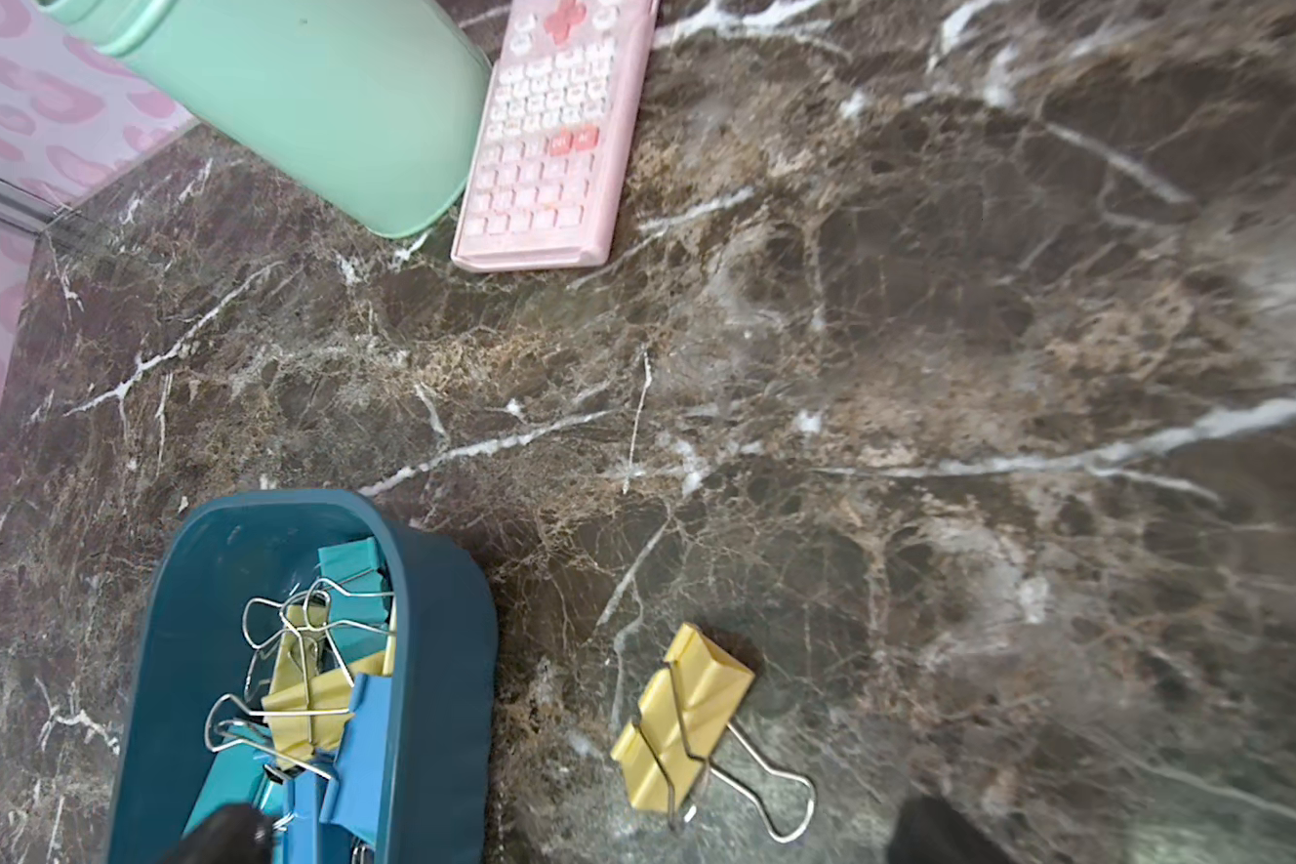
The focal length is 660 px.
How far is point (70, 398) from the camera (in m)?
0.55
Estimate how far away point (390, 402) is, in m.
0.33
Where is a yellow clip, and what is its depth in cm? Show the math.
Location: (697, 663)
Edge pixels: (630, 802), (720, 649)
Apparent size = sqrt((720 - 630)^2 + (802 - 649)^2) = 178 px
Real size ≈ 5.2 cm
Depth = focal length * real size / apparent size = 660 * 5.2 / 178 = 19.3 cm
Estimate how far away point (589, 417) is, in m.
0.26
